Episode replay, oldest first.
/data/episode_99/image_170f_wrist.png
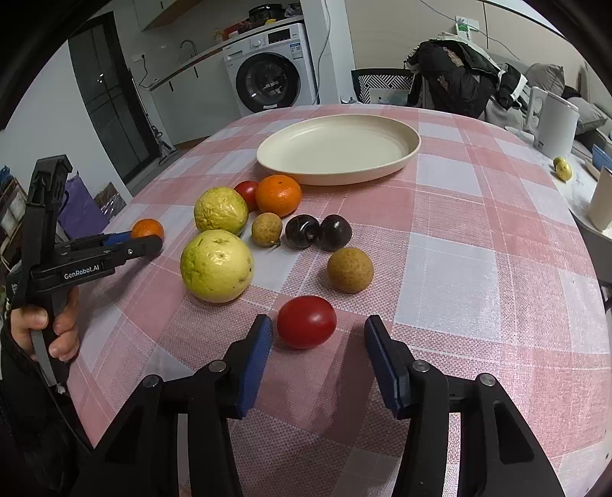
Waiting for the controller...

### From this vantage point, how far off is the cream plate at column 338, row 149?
approx. 27.8 cm

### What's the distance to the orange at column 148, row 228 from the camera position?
approx. 20.1 cm

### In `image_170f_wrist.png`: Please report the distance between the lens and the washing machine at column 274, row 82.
approx. 144.1 cm

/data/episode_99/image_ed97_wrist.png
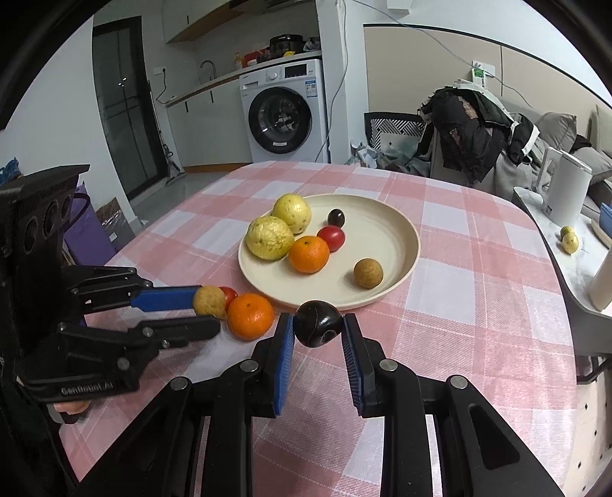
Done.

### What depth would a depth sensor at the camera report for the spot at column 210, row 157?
approx. 215.2 cm

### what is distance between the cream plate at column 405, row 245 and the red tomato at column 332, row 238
approx. 8.6 cm

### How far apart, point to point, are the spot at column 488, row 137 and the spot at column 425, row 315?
approx. 112.0 cm

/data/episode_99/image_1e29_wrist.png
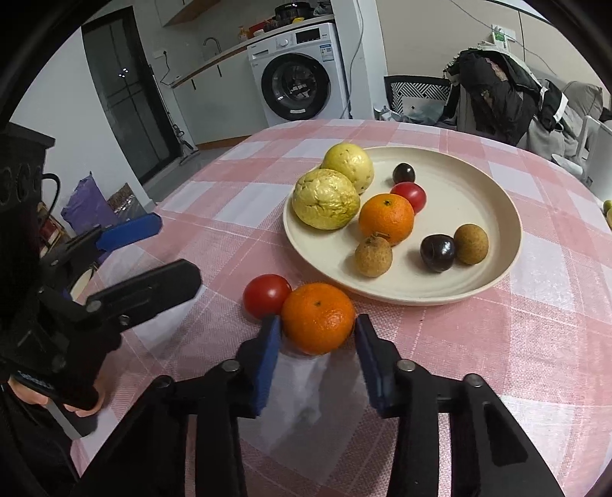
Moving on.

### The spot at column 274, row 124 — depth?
approx. 156.8 cm

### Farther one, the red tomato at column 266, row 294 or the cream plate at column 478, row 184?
the cream plate

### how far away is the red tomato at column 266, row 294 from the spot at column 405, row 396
approx. 9.7 cm

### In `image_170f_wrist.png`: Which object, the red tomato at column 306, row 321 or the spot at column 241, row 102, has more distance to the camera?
the spot at column 241, row 102

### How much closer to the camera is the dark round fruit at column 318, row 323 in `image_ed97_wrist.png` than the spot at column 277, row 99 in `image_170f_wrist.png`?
134.2 cm

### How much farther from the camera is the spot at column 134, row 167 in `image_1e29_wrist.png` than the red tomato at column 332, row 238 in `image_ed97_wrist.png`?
147.2 cm

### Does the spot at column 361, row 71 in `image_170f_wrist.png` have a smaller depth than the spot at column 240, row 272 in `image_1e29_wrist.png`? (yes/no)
no

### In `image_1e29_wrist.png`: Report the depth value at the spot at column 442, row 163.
approx. 21.3 cm

